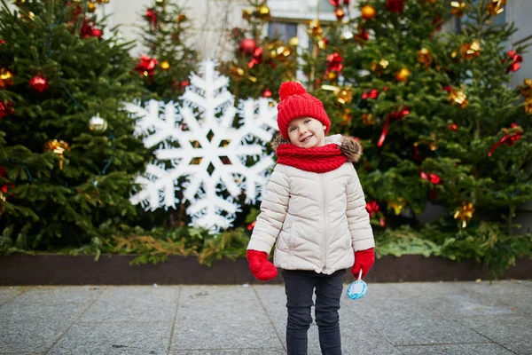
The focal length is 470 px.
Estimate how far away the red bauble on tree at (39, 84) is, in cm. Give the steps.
Opposite edges: (32, 77), (45, 90)
True span ≈ 17.1 cm
Apparent span = √((45 - 32)² + (90 - 77)²) = 18 px
Distance = focal length · true span / apparent span = 470 · 17.1 / 18 = 446.5 cm
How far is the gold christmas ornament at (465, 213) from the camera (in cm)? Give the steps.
Opposite edges: (473, 205), (461, 226)
True span ≈ 24.5 cm
Apparent span = √((473 - 461)² + (226 - 205)²) = 24 px
Distance = focal length · true span / apparent span = 470 · 24.5 / 24 = 479.8 cm
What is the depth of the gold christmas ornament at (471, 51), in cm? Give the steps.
Opposite edges: (460, 49), (481, 49)
True span ≈ 21.5 cm
Apparent span = 481 - 460 = 21 px
Distance = focal length · true span / apparent span = 470 · 21.5 / 21 = 481.2 cm
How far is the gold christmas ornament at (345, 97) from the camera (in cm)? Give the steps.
Opposite edges: (335, 94), (352, 94)
True span ≈ 18.5 cm
Apparent span = 352 - 335 = 17 px
Distance = focal length · true span / apparent span = 470 · 18.5 / 17 = 511.5 cm
